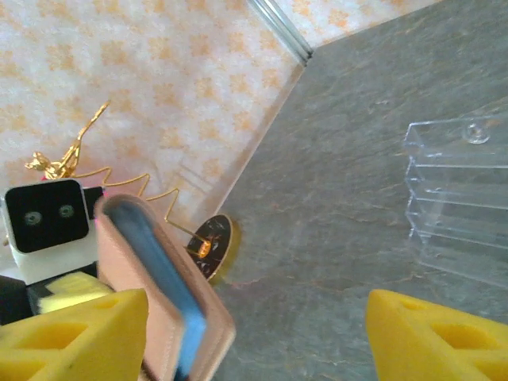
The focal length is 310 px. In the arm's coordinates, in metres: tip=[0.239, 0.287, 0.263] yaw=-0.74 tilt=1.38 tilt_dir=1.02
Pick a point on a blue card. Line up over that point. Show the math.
Blue card: at (163, 274)
Going straight down, the gripper lands: below the picture
Error right in the picture ≈ -0.033 m
Error up in the picture ≈ 0.017 m
Picture right, in the arm's axes = (cos(yaw), sin(yaw)) = (cos(-0.74), sin(-0.74)) = (0.738, -0.674)
Picture up, in the arm's axes = (-sin(yaw), cos(yaw)) = (0.674, 0.738)
Move = error right × picture right + error up × picture up = -0.033 × (0.738, -0.674) + 0.017 × (0.674, 0.738) = (-0.013, 0.035) m
Goal = tip + move = (0.239, 0.287) + (-0.013, 0.035) = (0.226, 0.322) m
Distance to move = √((-0.013)² + 0.035²) = 0.037 m
Already lined up (within 0.02 m)? 0.037 ≥ 0.02, so no
